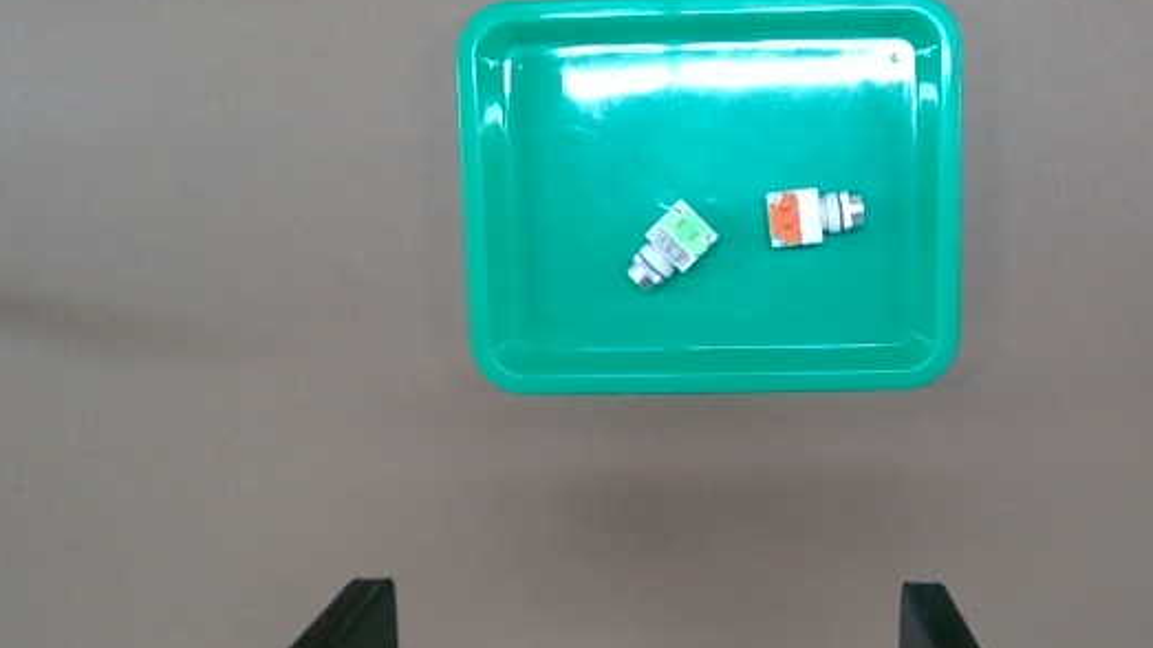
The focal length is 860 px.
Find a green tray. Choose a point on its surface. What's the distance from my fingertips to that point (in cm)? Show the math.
Where the fingertips would meet: pixel (652, 601), depth ≈ 16.4 cm
Green tray: pixel (613, 109), depth ≈ 59.1 cm
Ahead = object depth - fingertip depth = 59.1 - 16.4 = 42.7 cm
Right of the fingertips ≈ -5.3 cm
Down from the fingertips ≈ -17.9 cm
Total distance = √(ahead² + right² + down²) = √(42.7² + (-5.3)² + (-17.9)²) = 46.6 cm
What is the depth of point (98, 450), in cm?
62.9
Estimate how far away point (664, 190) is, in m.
0.59
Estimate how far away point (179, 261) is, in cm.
61.2
